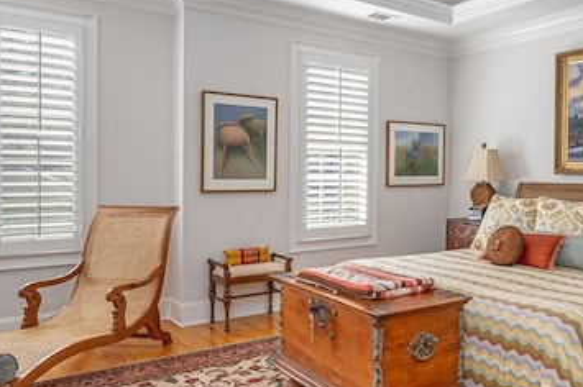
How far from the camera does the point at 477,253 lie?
4.19 m

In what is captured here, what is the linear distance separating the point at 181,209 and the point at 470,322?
2774 millimetres

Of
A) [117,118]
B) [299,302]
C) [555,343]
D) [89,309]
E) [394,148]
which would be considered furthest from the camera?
[394,148]

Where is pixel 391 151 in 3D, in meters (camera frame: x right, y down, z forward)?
(1.10, -0.45, 5.72)

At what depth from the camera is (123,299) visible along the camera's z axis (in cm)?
375

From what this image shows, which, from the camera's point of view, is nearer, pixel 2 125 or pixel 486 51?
pixel 2 125

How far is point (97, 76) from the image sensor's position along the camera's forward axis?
15.3 feet

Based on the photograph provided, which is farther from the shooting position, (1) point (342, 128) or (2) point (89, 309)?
(1) point (342, 128)

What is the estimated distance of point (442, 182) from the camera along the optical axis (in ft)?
20.1

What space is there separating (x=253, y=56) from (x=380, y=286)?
2.94 m

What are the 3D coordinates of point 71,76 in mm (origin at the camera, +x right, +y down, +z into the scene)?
(-1699, -936, 4609)

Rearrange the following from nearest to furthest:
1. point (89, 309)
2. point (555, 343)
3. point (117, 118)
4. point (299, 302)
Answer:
point (555, 343)
point (299, 302)
point (89, 309)
point (117, 118)

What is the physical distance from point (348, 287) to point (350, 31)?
339 cm

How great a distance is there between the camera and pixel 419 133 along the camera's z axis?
5872 millimetres

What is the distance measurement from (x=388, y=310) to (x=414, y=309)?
0.14m

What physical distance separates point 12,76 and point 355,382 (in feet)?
11.3

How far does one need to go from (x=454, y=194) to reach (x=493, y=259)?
2510 mm

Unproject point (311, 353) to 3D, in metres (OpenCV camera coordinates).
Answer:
(0.13, 0.89, 3.04)

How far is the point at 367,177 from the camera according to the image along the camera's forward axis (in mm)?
5648

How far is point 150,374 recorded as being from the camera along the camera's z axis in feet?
12.1

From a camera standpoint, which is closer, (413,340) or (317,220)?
(413,340)

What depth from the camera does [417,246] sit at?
601 cm

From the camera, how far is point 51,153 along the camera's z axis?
4565 millimetres
